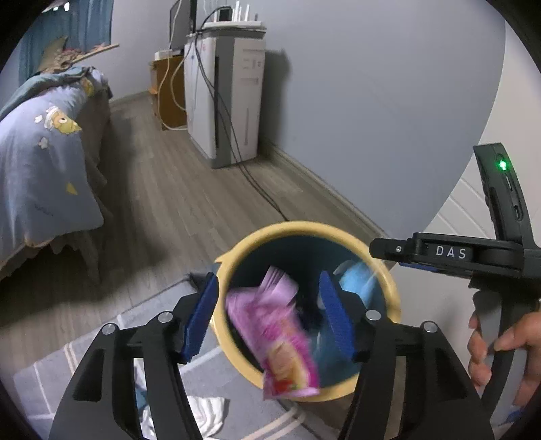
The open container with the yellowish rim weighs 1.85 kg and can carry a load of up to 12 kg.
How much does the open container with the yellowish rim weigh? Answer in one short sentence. The container weighs 1.85 kg.
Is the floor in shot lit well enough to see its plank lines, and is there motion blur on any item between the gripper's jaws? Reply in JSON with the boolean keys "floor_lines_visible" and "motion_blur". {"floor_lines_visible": true, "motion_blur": true}
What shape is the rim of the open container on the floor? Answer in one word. Round
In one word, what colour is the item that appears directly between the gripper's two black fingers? Pink
For this image, determine the depth of pixel (109,192). ~711 mm
